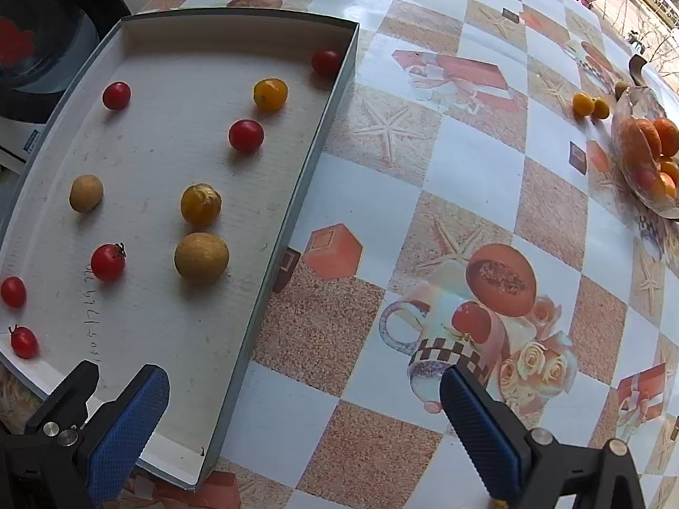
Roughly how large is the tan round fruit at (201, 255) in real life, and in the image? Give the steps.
Actual span ≈ 2.5 cm
Endpoints: (201, 232), (201, 282)
Span in the image = 282 - 232 = 50 px
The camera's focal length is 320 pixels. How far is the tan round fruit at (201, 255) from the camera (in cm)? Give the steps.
Distance from the camera = focal length × actual span / span in the image = 320 × 2.5 / 50 = 16.0 cm
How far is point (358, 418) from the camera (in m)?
0.162
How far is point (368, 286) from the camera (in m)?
0.172
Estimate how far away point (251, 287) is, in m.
0.174
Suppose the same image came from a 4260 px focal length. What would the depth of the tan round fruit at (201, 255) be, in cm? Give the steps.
Distance from the camera = focal length × actual span / span in the image = 4260 × 2.5 / 50 = 213.0 cm
